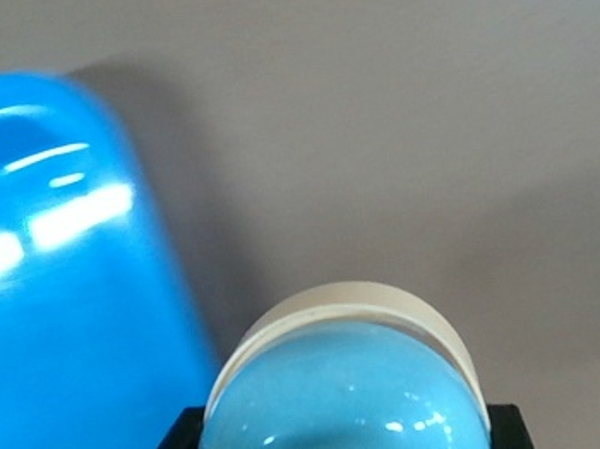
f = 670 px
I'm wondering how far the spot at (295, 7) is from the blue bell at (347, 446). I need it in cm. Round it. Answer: 17
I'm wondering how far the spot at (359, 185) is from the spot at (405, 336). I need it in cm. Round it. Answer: 12
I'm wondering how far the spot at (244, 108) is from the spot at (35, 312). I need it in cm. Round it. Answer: 11
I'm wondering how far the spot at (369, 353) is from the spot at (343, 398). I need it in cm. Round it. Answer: 1
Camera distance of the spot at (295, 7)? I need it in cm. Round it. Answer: 24
